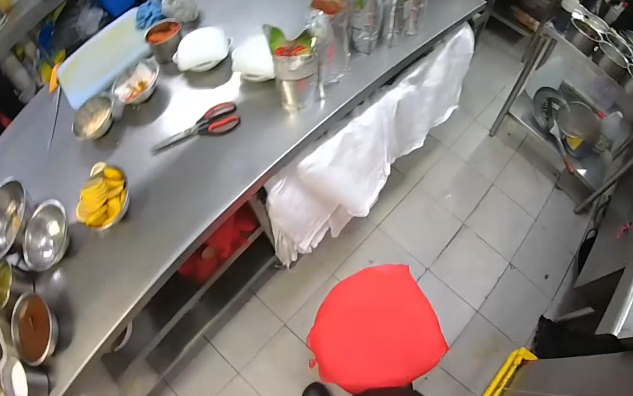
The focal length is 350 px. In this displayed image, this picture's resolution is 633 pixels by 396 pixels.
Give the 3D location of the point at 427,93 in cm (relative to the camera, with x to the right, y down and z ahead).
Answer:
(39.6, -38.6, 118.6)

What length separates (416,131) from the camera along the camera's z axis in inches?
49.57

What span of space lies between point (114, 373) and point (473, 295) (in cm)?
143.8

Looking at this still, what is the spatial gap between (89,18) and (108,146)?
186.1 cm

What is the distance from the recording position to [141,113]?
0.865 m

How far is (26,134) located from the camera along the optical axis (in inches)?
35.95

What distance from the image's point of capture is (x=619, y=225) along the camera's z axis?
94.2 centimetres

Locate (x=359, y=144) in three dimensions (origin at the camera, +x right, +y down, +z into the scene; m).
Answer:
(0.124, -0.154, 1.000)

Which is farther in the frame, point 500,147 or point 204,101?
point 500,147

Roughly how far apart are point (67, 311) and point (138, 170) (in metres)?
0.389

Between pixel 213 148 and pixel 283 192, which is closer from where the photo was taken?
pixel 213 148

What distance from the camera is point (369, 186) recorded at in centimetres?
109.3

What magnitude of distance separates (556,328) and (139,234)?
1.668 m

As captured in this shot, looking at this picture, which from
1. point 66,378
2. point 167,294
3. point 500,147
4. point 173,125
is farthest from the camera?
point 500,147

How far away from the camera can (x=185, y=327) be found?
4.164ft

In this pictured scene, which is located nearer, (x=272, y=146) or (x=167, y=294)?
(x=272, y=146)

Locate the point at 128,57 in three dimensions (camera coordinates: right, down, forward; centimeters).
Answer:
(-56.5, -42.6, 87.6)

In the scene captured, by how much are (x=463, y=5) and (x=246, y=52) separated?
31.10 inches

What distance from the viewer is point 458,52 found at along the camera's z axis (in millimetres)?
1126

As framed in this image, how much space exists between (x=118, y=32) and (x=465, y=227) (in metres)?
1.656

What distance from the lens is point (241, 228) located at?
1.020m

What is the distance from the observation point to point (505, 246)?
58.39 inches

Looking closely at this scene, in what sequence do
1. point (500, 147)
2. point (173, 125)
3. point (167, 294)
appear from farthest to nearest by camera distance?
1. point (500, 147)
2. point (167, 294)
3. point (173, 125)
